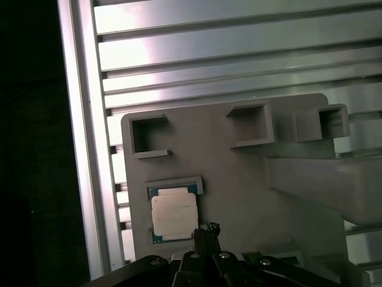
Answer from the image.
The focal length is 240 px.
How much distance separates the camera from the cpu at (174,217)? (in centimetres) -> 22.5 cm
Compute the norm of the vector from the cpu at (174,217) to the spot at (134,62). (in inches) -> 6.5 in
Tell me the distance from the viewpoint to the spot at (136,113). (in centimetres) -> 20.9 cm
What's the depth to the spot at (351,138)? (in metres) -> 0.253 m
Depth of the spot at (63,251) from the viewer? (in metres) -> 1.054 m
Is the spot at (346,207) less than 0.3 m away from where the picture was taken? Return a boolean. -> True
